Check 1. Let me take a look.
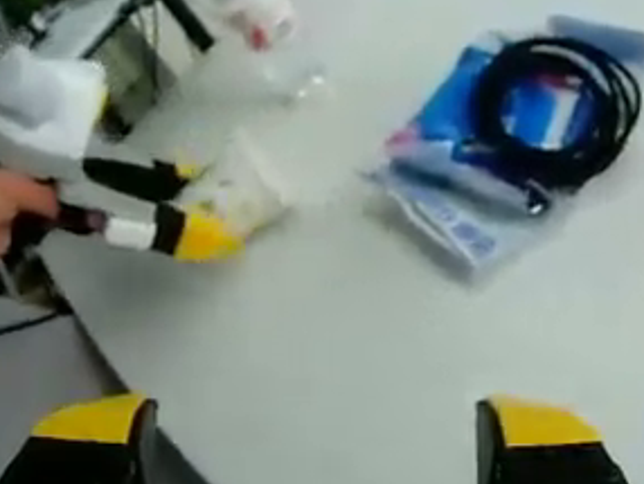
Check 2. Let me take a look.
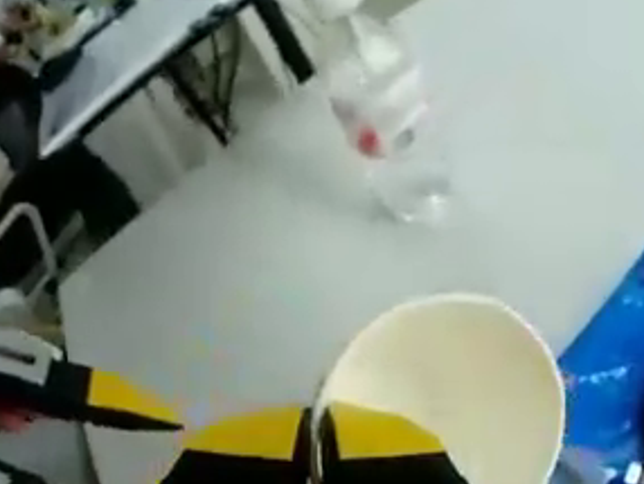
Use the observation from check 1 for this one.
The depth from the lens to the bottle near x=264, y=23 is 14.8 in.
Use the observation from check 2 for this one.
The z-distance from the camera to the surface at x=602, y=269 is 9.7 in.
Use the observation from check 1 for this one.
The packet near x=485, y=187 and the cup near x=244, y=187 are 6.3 in apart.
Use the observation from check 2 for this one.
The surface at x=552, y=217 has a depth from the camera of 11.2 in.
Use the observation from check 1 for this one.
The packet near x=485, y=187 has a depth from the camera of 10.3 in.
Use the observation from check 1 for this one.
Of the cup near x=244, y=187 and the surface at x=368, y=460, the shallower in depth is the surface at x=368, y=460.
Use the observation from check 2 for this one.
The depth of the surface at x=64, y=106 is 18.1 in.
